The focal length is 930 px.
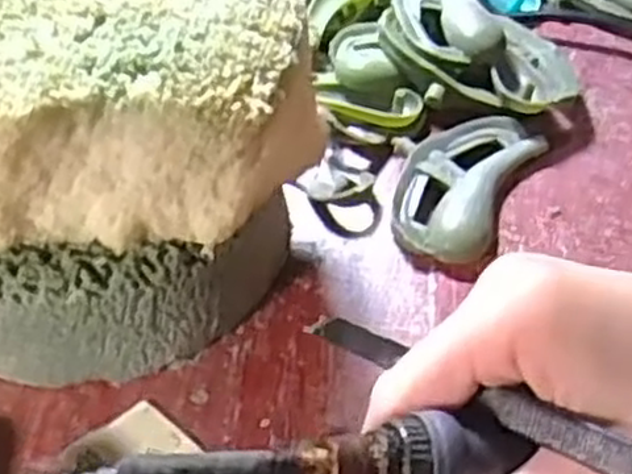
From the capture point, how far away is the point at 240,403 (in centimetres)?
28.4

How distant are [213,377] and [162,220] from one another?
0.060m

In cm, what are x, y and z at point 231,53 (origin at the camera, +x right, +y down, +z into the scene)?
(-2.2, -4.9, 25.0)

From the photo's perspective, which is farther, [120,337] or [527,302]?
[120,337]

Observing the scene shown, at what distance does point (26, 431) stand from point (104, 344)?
0.035 m

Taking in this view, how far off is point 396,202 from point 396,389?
0.111m

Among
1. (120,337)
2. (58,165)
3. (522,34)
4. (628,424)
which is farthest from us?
(522,34)

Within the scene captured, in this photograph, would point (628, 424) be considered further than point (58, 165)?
No

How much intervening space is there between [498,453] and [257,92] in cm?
11.0

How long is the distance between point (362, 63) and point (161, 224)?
0.437ft

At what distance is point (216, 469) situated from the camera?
192 mm

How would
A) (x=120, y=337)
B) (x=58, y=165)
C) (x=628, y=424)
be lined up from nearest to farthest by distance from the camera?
(x=628, y=424), (x=58, y=165), (x=120, y=337)

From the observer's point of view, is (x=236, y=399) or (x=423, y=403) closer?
(x=423, y=403)

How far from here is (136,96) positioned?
0.240 meters

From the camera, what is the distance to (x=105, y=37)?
9.85 inches

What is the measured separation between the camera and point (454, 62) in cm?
34.1

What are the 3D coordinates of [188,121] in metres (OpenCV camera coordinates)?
(-0.032, -0.029, 0.242)

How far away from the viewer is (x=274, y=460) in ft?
0.646

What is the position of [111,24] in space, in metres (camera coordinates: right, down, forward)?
(-0.053, -0.056, 0.254)

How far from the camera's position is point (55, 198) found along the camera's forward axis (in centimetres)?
24.8

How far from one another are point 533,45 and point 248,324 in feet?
0.527

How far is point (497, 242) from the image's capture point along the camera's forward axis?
0.315 meters

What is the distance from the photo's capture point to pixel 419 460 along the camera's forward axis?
0.203 m
